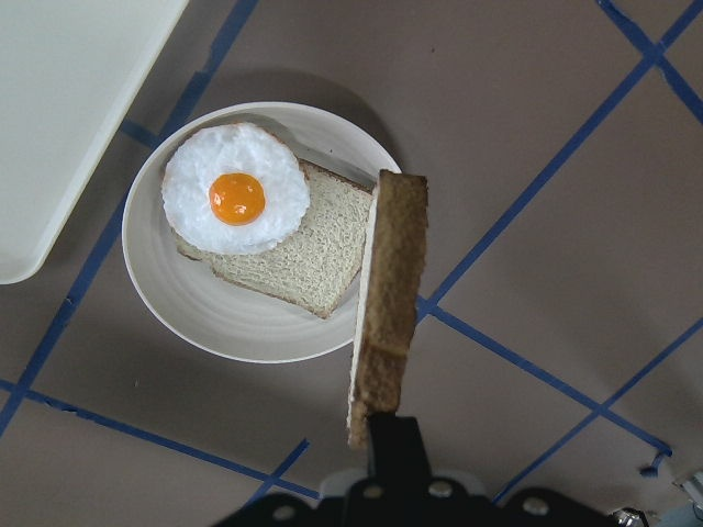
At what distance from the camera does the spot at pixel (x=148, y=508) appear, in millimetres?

496 millimetres from the camera.

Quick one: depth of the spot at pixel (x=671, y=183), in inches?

It's about 16.0 inches away.

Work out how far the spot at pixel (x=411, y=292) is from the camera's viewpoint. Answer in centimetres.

15.6 centimetres, roughly.

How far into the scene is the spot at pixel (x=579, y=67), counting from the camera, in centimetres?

The camera is 34.8 centimetres from the spot at pixel (x=579, y=67).

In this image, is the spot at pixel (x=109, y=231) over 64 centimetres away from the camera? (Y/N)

N

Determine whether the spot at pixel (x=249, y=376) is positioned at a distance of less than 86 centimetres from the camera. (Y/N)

Y

